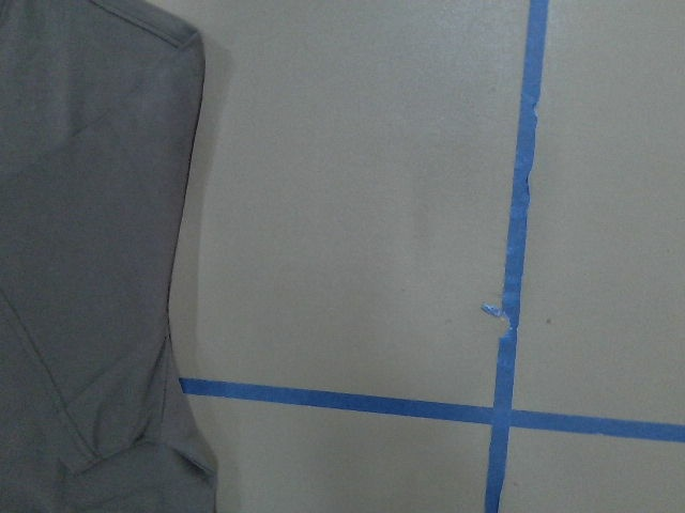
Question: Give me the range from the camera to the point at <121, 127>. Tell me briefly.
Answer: About 11.7 inches from the camera.

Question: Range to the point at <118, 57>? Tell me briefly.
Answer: About 11.7 inches.

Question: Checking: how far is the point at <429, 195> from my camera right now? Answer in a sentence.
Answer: The camera is 11.1 inches from the point at <429, 195>.

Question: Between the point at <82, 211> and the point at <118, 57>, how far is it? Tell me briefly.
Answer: Looks like 3.8 inches.

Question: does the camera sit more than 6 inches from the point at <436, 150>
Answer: Yes.

